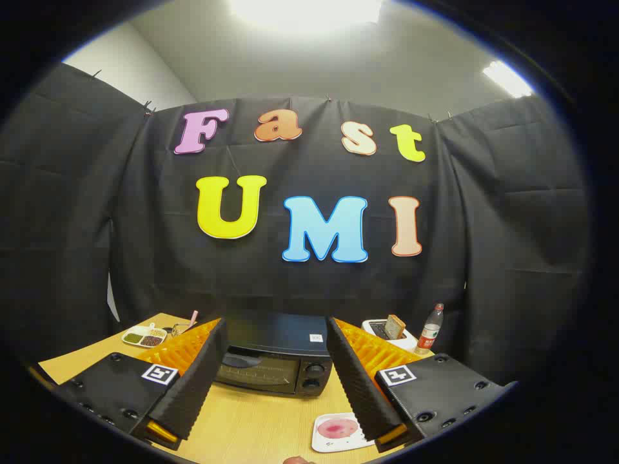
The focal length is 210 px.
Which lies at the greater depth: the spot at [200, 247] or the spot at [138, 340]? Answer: the spot at [200, 247]
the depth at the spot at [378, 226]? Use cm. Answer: 85.1 centimetres
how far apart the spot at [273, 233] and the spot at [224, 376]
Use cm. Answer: 61.6 centimetres
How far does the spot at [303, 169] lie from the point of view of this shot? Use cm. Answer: 86.8 centimetres
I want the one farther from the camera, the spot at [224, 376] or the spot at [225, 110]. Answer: the spot at [225, 110]
